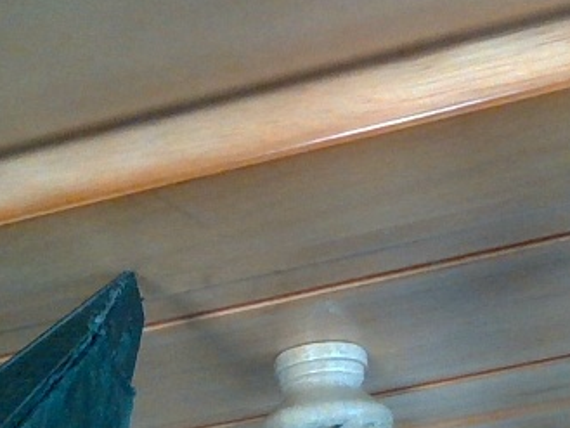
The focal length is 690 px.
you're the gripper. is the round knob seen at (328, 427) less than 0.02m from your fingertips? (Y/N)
N
